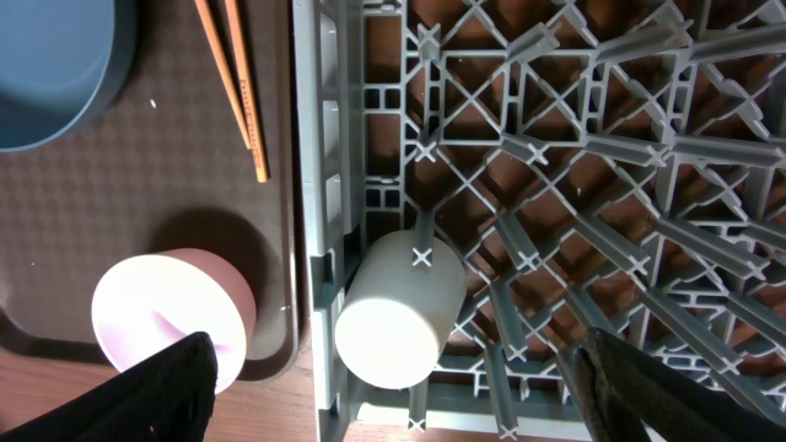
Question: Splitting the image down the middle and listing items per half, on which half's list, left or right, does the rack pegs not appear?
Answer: left

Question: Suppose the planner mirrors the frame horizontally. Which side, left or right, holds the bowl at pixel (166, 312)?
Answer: right

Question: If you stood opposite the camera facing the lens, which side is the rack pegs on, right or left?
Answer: left

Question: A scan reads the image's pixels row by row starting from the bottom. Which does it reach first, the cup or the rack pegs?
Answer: the cup

